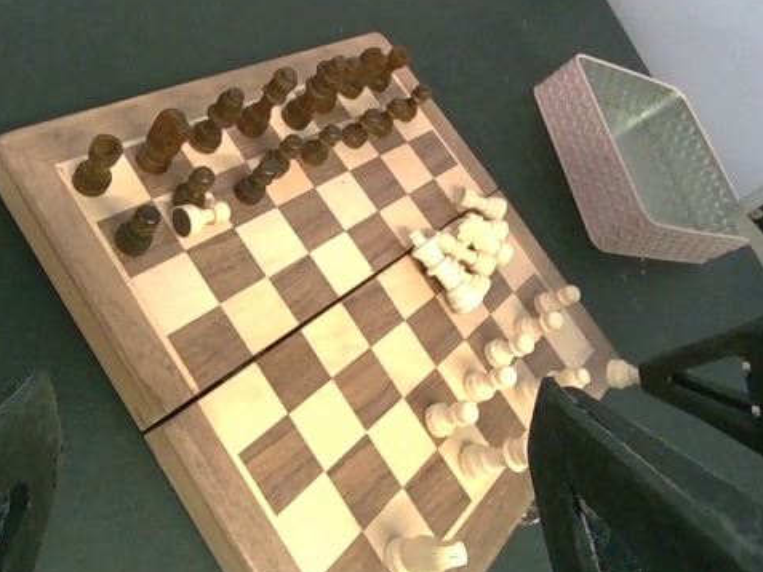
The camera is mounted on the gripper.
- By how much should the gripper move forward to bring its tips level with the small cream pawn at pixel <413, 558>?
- about 3.9 in
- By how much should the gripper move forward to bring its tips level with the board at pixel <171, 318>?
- about 6.0 in
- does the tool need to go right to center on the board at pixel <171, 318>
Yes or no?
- no
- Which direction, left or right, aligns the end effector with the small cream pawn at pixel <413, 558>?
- right
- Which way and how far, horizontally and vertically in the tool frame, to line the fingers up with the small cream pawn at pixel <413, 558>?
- right 1.9 in / down 6.9 in
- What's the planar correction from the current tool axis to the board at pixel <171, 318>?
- left 2.2 in / down 3.7 in
